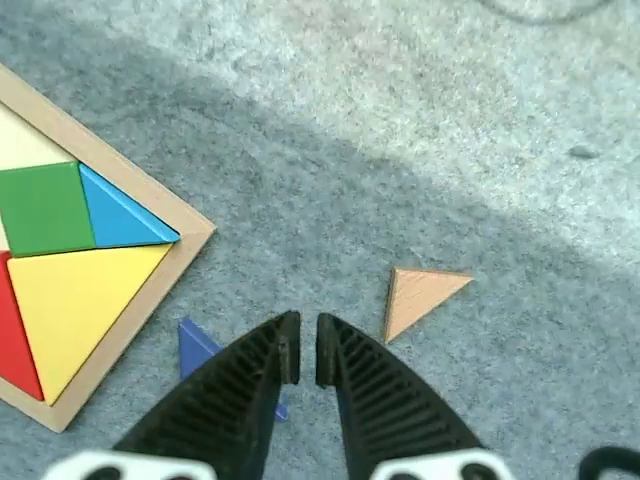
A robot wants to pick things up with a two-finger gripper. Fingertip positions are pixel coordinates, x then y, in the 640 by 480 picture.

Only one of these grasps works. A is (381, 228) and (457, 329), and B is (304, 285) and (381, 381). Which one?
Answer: A

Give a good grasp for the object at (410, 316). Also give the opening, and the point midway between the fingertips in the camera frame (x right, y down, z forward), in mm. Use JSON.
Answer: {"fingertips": [[378, 248], [440, 325]], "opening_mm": 46, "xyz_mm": [34, 21, 199]}

